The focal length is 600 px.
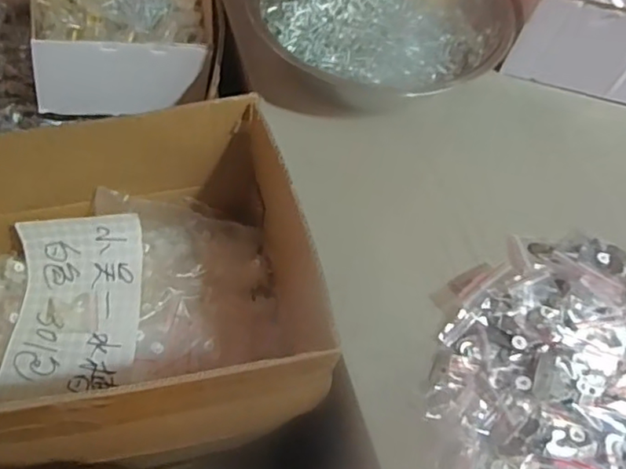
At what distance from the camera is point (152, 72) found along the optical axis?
0.614 metres

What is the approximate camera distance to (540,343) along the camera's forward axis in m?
0.467

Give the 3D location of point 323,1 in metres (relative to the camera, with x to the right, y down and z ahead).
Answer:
(0.007, -0.247, 0.632)

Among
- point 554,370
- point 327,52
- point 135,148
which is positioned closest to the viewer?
point 554,370

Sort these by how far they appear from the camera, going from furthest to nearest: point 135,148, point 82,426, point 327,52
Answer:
1. point 327,52
2. point 135,148
3. point 82,426

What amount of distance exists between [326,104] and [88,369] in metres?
0.334

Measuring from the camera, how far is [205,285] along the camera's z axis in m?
0.612

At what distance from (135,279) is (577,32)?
47.8 cm

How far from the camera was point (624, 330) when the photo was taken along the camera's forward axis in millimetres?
475

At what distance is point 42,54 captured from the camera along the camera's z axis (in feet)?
1.841

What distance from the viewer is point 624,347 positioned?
46.6 cm

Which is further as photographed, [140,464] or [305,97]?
[305,97]

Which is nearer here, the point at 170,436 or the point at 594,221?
the point at 170,436

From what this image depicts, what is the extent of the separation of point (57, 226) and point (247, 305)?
0.686 feet

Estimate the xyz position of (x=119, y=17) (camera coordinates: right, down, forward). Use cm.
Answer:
(-21.8, -24.4, 63.9)

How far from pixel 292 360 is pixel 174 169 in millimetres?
251

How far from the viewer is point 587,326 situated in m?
0.474

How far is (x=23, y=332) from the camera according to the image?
1.801 ft

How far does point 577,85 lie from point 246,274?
387 millimetres

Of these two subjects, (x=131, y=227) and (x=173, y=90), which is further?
(x=173, y=90)

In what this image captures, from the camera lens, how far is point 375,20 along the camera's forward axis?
2.040ft

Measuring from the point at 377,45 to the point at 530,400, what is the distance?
1.172ft

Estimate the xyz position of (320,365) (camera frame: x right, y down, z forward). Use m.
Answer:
(0.003, 0.091, 0.426)
